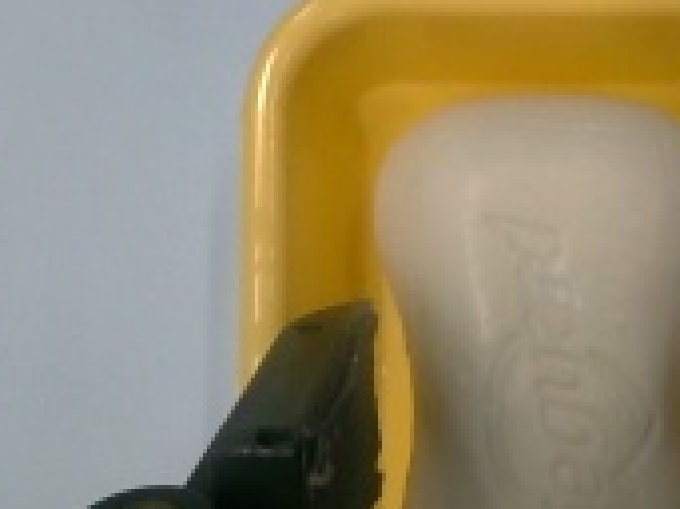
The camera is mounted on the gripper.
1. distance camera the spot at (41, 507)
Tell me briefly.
It's roughly 6.4 inches from the lens.
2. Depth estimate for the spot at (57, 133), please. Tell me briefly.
Approximately 6.7 inches.
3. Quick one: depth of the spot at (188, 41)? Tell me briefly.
6.7 inches, roughly.
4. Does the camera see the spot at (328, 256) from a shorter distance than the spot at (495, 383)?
no
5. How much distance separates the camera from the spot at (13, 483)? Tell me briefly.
About 6.4 inches from the camera.
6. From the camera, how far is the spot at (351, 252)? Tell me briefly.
The depth is 5.6 inches.
